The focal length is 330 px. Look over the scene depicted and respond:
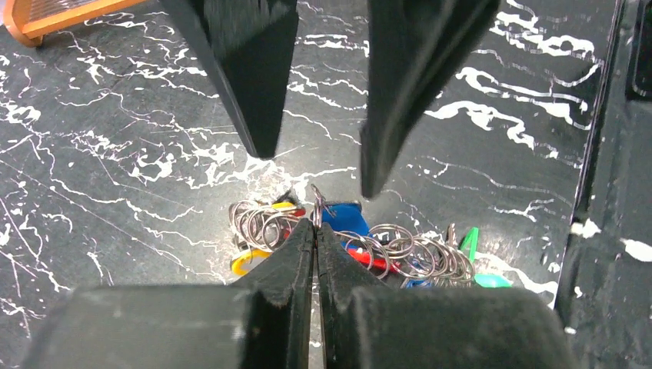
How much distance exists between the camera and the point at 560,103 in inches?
10.78

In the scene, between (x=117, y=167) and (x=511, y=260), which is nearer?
(x=511, y=260)

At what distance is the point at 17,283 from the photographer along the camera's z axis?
26.7 centimetres

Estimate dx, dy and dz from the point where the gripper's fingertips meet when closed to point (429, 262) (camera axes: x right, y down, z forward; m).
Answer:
(0.070, 0.029, 0.057)

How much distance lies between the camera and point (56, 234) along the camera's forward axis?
0.928 ft

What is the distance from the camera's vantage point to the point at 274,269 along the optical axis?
0.088m

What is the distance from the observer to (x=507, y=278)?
0.218 metres

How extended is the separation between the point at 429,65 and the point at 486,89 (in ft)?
0.802

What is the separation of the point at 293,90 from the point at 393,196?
14.5cm

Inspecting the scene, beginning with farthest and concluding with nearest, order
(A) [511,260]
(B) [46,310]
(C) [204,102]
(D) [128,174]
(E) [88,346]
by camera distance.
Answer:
(C) [204,102]
(D) [128,174]
(B) [46,310]
(A) [511,260]
(E) [88,346]

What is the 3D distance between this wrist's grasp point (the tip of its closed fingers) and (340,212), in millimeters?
14

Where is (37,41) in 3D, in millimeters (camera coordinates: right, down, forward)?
(-352, -181, 408)

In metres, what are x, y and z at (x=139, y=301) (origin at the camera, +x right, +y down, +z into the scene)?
(-0.018, 0.011, 0.032)

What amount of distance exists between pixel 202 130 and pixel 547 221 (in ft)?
0.962

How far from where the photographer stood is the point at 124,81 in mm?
362

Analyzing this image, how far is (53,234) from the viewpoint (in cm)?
28.3

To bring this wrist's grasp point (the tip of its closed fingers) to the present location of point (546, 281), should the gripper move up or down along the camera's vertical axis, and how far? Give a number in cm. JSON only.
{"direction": "down", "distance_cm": 4.4}

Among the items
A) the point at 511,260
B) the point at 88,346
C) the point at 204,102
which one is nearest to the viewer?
the point at 88,346

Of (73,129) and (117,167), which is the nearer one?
(117,167)

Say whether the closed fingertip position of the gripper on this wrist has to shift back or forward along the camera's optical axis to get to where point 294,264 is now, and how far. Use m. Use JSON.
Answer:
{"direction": "back", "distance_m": 0.057}

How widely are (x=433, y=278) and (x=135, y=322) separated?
0.623ft

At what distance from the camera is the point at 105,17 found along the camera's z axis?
1.388ft

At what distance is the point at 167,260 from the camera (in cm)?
25.7

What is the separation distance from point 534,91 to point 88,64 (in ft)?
1.545

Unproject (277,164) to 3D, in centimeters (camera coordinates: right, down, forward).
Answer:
(-3.6, -1.9, 28.4)

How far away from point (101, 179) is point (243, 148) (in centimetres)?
13.5

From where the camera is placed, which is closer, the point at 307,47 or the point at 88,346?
the point at 88,346
